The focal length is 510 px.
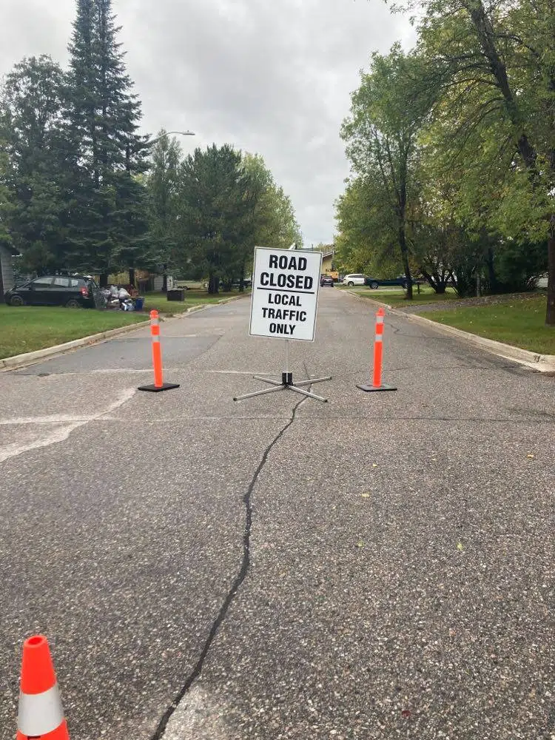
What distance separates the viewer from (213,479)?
4.34 meters

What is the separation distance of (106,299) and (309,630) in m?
24.0

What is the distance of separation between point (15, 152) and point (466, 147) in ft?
80.9

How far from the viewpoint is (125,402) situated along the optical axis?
7277 mm

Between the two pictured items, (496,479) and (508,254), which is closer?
(496,479)

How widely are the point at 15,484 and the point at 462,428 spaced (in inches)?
179

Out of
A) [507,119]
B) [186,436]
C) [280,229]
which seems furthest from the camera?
[280,229]

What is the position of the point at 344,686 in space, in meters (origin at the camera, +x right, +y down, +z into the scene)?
(0.28, 1.32, 2.12)

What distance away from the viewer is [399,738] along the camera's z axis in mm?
1879

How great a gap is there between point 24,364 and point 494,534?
9970mm

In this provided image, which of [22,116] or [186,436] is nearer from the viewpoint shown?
[186,436]

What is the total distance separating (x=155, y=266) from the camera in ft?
90.2

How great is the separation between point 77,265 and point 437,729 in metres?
28.4

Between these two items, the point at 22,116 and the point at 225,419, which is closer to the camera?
the point at 225,419

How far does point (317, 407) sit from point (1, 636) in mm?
4783

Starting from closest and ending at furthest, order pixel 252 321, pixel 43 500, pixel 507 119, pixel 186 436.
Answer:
pixel 43 500
pixel 186 436
pixel 252 321
pixel 507 119

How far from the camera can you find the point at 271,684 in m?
2.14

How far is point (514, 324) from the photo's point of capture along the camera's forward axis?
15.7m

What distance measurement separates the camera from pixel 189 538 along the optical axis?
3.34 m

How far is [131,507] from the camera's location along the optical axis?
12.6 feet

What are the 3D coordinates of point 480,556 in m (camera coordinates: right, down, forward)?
(1.23, 1.13, 3.08)

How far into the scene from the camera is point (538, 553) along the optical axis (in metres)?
3.10

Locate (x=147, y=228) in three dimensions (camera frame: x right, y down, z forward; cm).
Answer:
(-723, -789, 2833)
